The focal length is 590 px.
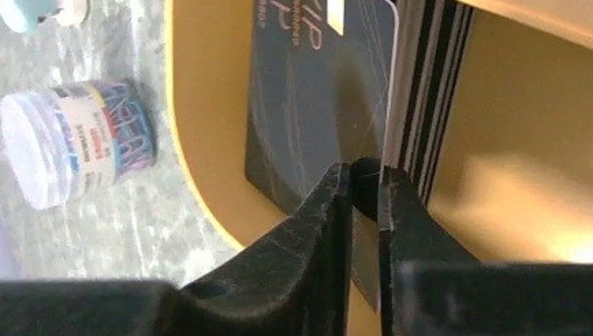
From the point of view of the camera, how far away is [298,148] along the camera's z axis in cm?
17.3

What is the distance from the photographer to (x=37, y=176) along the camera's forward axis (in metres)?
0.31

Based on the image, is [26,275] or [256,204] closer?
[256,204]

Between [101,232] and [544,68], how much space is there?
372 millimetres

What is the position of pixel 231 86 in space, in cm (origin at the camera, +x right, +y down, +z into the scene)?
(-2.1, -2.7, 20.1)

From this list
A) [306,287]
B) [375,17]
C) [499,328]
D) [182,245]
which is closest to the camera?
[499,328]

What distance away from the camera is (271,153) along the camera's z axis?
186 millimetres

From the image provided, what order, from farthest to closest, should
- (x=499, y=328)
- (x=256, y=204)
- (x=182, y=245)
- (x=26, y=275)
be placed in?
1. (x=26, y=275)
2. (x=182, y=245)
3. (x=256, y=204)
4. (x=499, y=328)

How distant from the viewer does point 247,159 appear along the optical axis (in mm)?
200

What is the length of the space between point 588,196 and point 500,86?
0.112 ft

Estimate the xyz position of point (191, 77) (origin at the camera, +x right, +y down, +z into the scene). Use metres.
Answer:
(-0.033, -0.029, 0.195)

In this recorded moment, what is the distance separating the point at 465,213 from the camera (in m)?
0.17

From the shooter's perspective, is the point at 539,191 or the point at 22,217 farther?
the point at 22,217

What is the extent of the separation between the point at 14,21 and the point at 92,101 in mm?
70

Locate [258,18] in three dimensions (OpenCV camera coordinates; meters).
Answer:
(-0.010, -0.042, 0.169)

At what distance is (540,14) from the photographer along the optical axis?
8.8cm

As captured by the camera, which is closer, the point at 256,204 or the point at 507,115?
the point at 507,115

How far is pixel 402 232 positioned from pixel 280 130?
3.38 inches

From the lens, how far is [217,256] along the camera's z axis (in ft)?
1.02

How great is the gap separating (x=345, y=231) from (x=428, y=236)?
1.34 inches

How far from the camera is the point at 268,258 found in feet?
0.30

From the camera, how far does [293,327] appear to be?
0.07 metres
